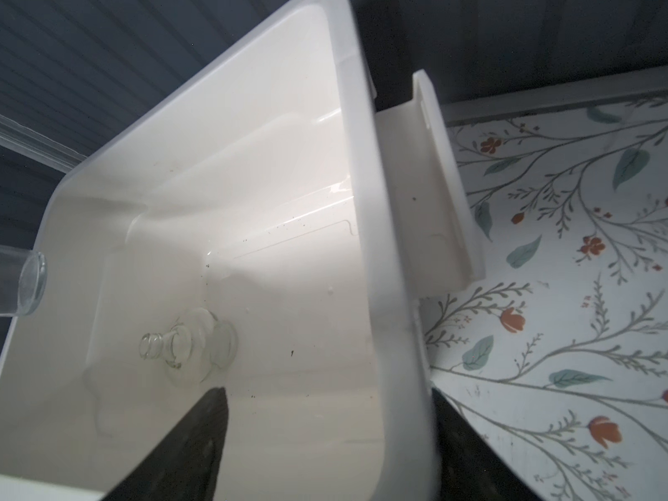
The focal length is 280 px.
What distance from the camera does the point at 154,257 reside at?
1.014 ft

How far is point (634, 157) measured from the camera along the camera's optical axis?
213 mm

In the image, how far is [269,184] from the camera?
270mm

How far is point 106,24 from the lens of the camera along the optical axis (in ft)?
0.966

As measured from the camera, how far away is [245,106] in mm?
196

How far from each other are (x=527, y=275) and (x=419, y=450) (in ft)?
0.652

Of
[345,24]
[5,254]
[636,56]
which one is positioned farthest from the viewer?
[636,56]

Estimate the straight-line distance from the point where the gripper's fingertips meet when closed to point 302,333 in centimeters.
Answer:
19.4

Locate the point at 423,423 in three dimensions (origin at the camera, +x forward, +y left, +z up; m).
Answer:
(0.075, -0.023, -0.042)

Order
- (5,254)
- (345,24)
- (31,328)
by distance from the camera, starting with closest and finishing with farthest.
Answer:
(345,24) → (5,254) → (31,328)

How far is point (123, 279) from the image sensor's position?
27.9cm

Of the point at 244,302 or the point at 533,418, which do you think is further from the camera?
the point at 244,302

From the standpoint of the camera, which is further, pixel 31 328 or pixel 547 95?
pixel 547 95

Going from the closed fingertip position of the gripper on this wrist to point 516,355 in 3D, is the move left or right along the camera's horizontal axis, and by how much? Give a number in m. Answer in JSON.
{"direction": "right", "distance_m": 0.138}

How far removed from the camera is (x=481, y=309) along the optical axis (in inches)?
9.09

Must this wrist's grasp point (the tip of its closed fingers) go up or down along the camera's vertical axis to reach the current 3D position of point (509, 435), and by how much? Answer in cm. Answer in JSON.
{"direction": "down", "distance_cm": 7.2}

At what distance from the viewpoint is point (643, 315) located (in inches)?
7.49

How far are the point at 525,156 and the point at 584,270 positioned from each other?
0.320 ft

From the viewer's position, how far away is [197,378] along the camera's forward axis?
0.305 metres

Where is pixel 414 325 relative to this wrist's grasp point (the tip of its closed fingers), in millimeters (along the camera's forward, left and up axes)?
(-14, -28, 29)

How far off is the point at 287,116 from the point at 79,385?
27.3 centimetres

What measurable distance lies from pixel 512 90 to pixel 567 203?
13.1 centimetres

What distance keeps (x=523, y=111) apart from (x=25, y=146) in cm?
94.1

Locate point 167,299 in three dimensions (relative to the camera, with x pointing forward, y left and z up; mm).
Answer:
(312, 190, -52)

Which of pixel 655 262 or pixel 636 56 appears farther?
pixel 636 56

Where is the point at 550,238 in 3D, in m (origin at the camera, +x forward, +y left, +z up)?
(0.223, -0.166, 0.009)
